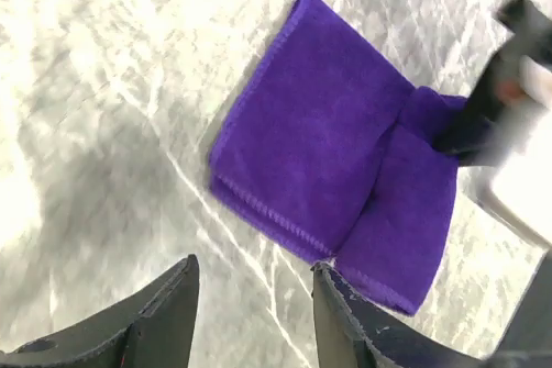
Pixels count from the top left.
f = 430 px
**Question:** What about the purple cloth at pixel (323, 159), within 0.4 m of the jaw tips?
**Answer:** yes

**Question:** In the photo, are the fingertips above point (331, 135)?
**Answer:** no

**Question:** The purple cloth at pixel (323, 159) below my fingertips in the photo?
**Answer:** no

